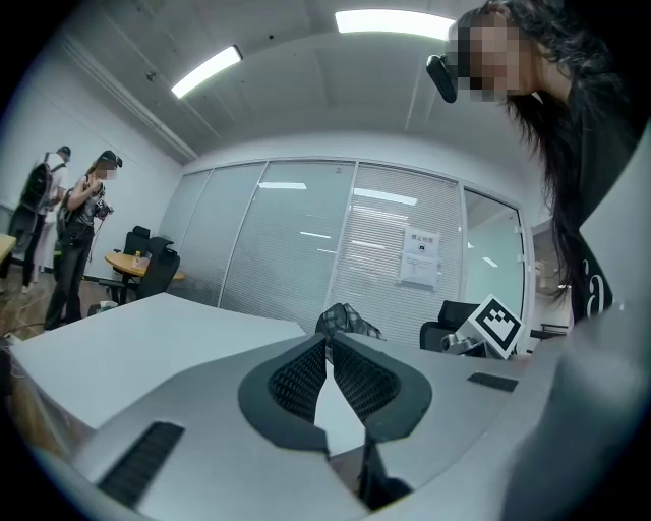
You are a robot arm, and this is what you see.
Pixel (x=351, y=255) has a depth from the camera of 1.2 meters.
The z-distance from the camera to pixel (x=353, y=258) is 1.2 meters.
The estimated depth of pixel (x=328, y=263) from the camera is 1.2 meters.
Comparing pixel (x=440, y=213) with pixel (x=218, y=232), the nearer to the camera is pixel (x=440, y=213).
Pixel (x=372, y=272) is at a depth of 1.2 meters.
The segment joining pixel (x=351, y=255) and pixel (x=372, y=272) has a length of 0.2 meters.
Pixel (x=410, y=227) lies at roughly 1.2 meters from the camera.
